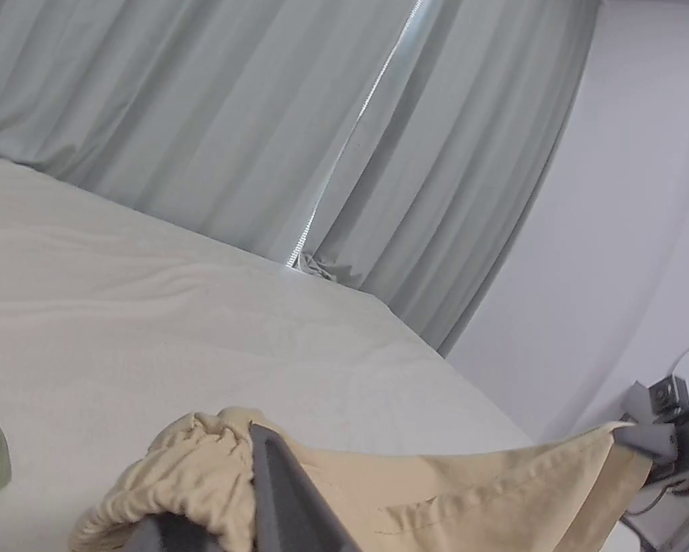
* **camera depth of point 392,160:** 142 cm
* **camera depth of point 171,27:** 81 cm
* **camera depth of point 369,122:** 132 cm
* **camera depth of point 245,238:** 128 cm
* **camera depth of point 161,262:** 72 cm
* **camera depth of point 15,492:** 17 cm
* **point 325,300 depth:** 122 cm
* **distance between point 161,262 and point 171,27:** 75 cm
